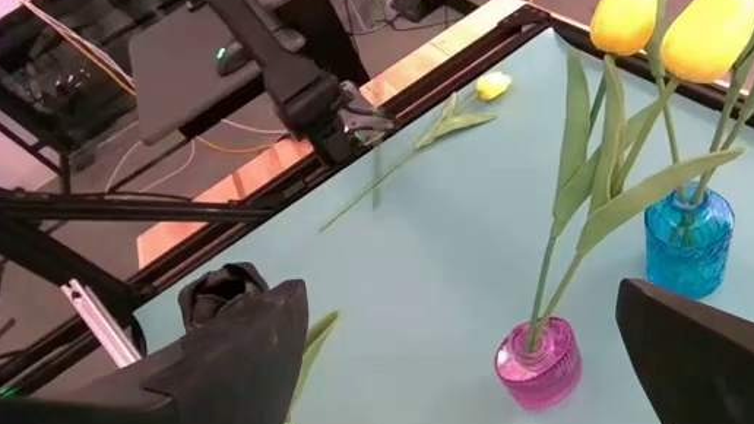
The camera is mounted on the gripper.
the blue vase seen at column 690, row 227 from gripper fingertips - 317 millimeters.
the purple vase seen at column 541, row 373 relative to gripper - Right 74 millimeters, down 177 millimeters, forward 196 millimeters.
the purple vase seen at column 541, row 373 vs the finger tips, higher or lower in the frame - Lower.
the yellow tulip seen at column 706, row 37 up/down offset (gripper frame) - Up 58 millimeters.
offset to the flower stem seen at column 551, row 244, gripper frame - Right 70 millimeters, down 70 millimeters, forward 192 millimeters.
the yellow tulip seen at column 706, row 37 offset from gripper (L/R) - Right 118 millimeters.
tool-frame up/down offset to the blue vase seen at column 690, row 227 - Down 77 millimeters.
